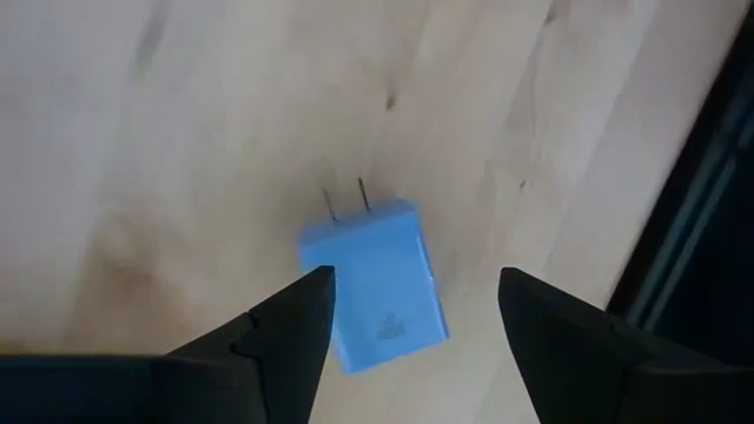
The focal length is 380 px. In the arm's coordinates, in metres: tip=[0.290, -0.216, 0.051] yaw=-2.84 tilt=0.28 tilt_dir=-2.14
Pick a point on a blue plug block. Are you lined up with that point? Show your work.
Blue plug block: at (377, 289)
Going straight down, the gripper lands at: (388, 251)
Error right in the image ~ -0.004 m
Error up in the image ~ -0.014 m
Image right, in the arm's axes = (cos(yaw), sin(yaw)) = (cos(-2.84), sin(-2.84)) = (-0.955, -0.297)
Image up, in the arm's axes = (-sin(yaw), cos(yaw)) = (0.297, -0.955)
Move = error right * image right + error up * image up = -0.004 * (-0.955, -0.297) + (-0.014) * (0.297, -0.955) = (0.000, 0.015) m
Goal = tip + move = (0.290, -0.216) + (0.000, 0.015) = (0.290, -0.201) m
Distance to move = sqrt(0.000**2 + 0.015**2) = 0.015 m
Lined up (within 0.02 m)? 0.015 < 0.02, so yes
